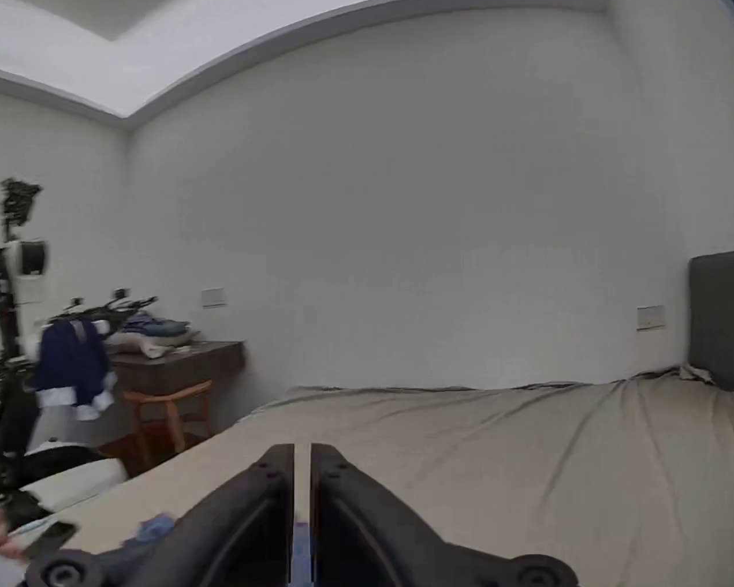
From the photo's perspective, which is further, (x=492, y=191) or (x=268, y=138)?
(x=268, y=138)

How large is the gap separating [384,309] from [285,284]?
0.50 m

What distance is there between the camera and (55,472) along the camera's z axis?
2.568 ft

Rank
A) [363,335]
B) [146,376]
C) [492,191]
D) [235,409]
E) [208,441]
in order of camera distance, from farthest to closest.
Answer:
[235,409] > [363,335] > [492,191] > [146,376] > [208,441]

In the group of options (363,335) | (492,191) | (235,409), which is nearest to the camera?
(492,191)

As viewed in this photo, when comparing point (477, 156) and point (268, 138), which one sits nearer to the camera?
point (477, 156)

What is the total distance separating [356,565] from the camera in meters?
0.06

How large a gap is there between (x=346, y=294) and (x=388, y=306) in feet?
0.67

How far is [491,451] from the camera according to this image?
80.4 centimetres

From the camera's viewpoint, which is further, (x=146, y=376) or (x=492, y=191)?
(x=492, y=191)

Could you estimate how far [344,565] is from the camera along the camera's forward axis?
6.6 centimetres

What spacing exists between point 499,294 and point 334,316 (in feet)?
2.45

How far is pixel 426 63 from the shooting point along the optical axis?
135.3 centimetres

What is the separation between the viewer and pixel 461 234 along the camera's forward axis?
1368mm

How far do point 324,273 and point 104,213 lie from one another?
1625 millimetres

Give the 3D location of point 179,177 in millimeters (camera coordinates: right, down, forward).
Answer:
(-1124, -741, 1720)

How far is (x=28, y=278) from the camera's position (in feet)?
2.16

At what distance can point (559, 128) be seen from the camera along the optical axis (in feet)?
4.02

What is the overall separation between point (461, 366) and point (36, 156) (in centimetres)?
263.7

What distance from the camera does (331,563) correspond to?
2.81 inches

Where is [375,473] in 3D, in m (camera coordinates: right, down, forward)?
(0.036, 0.447, 0.746)

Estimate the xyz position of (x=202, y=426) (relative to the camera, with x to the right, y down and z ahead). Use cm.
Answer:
(-82.6, 69.1, 144.6)

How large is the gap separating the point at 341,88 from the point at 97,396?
1.73m
